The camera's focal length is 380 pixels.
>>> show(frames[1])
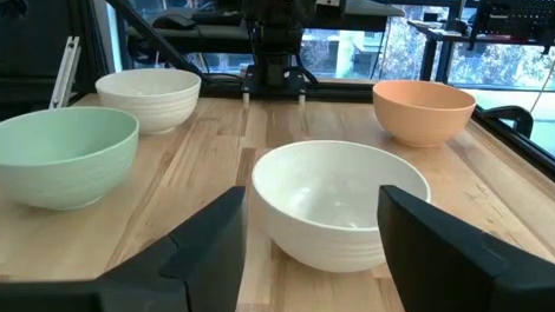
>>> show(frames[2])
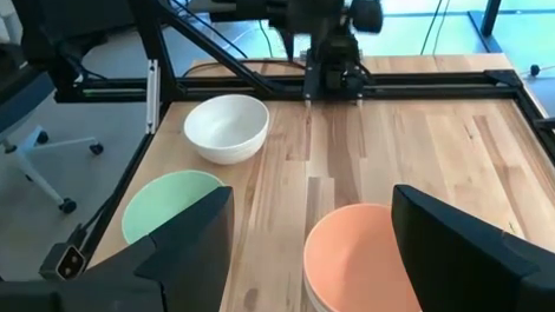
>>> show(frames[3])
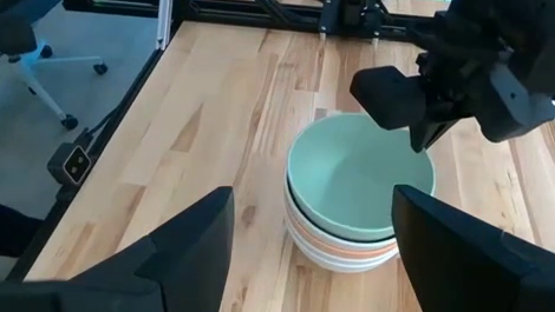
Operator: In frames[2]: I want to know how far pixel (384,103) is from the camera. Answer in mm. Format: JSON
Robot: {"answer_mm": 802}
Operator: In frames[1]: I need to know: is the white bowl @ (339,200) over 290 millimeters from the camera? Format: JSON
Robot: {"answer": true}
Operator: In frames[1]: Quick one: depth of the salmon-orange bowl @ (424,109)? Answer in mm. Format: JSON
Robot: {"answer_mm": 516}
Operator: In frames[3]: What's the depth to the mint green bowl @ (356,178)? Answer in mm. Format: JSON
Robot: {"answer_mm": 414}
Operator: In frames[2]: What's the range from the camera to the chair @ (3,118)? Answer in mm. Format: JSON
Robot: {"answer_mm": 1519}
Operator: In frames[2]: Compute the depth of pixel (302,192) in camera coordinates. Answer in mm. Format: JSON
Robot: {"answer_mm": 646}
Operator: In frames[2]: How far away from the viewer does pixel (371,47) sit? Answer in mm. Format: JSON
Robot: {"answer_mm": 2777}
